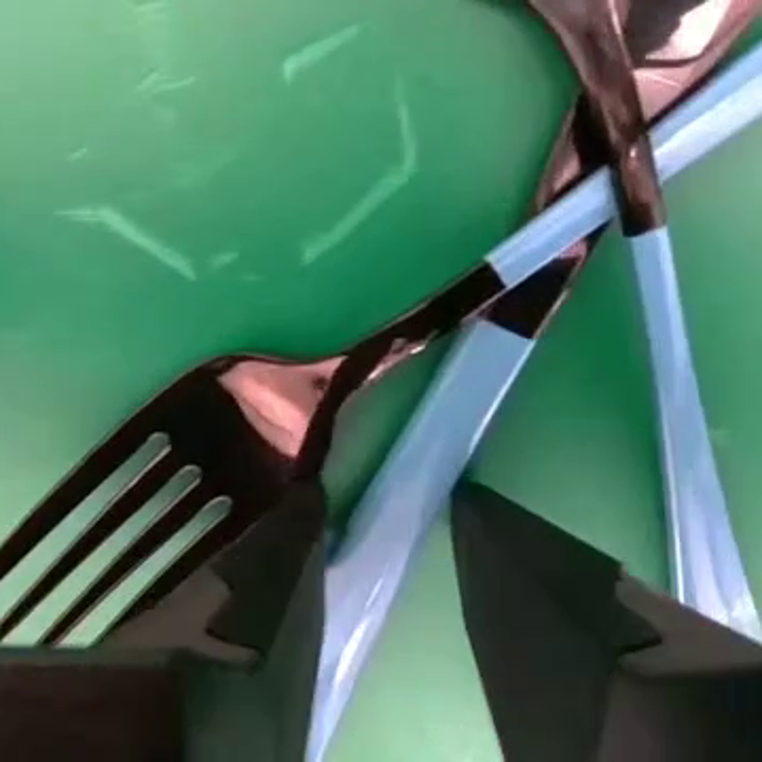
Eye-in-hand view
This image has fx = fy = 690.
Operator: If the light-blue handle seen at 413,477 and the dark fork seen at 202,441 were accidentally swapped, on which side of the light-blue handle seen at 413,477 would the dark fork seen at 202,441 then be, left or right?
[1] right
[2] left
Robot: [1]
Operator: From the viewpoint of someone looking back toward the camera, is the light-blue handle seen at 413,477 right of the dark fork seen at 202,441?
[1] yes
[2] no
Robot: [2]
